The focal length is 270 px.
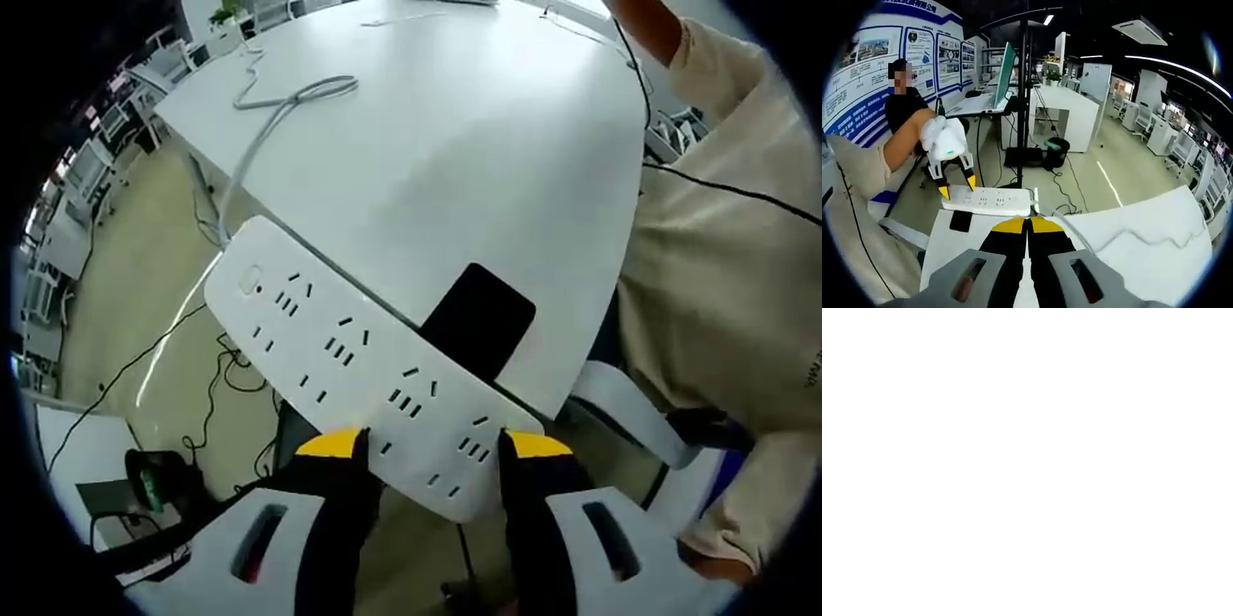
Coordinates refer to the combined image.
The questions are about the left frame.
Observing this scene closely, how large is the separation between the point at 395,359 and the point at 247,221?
138 millimetres

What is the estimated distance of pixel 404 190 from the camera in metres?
0.175

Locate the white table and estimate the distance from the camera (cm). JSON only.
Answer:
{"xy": [489, 141], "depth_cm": 19.6}

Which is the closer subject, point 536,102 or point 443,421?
point 443,421

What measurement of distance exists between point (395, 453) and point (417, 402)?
0.029 metres

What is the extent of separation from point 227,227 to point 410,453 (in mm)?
202

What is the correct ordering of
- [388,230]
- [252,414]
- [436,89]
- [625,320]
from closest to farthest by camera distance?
[388,230] < [436,89] < [625,320] < [252,414]

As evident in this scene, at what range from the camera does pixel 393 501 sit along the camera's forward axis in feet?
2.405

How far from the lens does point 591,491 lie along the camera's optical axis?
51 mm

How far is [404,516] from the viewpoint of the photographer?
2.305 feet

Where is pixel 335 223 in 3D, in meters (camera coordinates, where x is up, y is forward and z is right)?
(0.056, 0.165, -0.062)

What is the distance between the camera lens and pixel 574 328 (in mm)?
154

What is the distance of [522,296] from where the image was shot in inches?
6.14

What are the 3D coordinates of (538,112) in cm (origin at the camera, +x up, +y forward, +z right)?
(21.5, 22.2, 11.9)

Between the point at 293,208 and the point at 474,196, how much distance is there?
5.11 inches

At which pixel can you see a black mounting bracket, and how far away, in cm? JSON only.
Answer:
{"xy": [477, 320], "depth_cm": 15.1}

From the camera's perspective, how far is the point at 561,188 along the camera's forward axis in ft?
0.612

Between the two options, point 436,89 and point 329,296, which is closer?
point 329,296

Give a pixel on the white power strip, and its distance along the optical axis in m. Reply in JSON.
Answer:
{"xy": [328, 346], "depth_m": 0.131}

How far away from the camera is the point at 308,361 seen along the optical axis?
12.9 cm

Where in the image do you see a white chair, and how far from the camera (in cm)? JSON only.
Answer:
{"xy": [630, 411], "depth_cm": 23.3}
